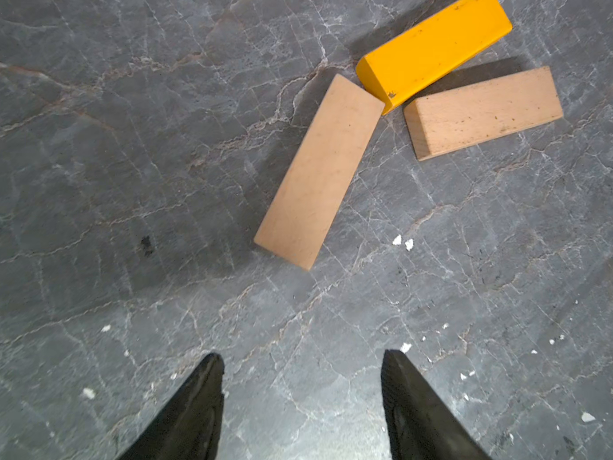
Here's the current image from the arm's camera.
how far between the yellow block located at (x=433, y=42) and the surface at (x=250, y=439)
209 mm.

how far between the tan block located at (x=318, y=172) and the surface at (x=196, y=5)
103 mm.

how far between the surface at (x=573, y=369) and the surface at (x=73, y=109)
299 mm.

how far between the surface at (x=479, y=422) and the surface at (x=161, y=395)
164 mm.

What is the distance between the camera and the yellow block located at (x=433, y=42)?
153 mm.

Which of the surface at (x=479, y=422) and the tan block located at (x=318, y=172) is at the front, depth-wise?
The tan block located at (x=318, y=172).

